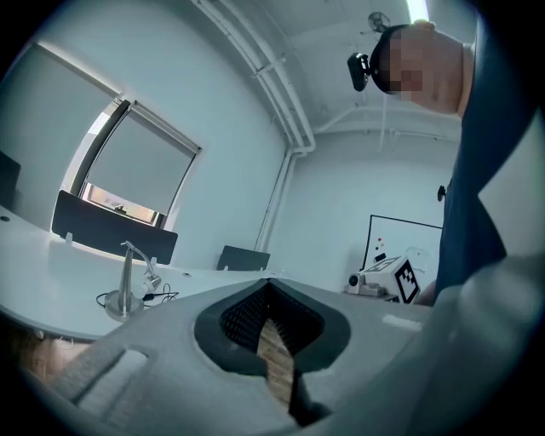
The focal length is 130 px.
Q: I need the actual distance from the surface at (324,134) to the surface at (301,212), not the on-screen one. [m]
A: 1.70 meters.
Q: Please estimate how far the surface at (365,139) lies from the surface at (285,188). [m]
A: 1.76 meters.
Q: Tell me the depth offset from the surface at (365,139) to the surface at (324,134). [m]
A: 0.39 meters.
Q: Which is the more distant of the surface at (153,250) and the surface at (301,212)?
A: The surface at (301,212).
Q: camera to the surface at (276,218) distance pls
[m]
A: 1.86 meters.
